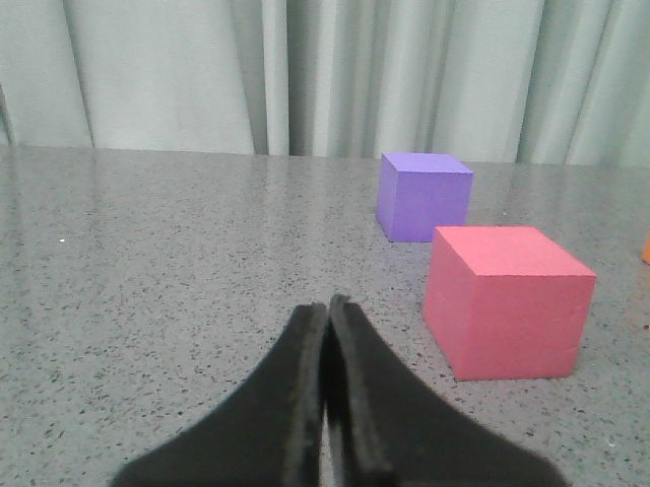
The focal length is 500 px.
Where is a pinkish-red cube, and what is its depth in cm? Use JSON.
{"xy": [509, 294], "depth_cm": 23.4}
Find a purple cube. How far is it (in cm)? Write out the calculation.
Position in the image: (423, 195)
Endpoints: (378, 195), (468, 200)
Apparent size = √((468 - 378)² + (200 - 195)²) = 90 px
Actual size ≈ 7.7 cm
Depth = focal length × actual size / apparent size = 500 × 7.7 / 90 = 42.8 cm
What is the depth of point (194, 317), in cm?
28.8
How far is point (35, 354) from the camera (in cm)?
25.0
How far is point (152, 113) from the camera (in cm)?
62.1
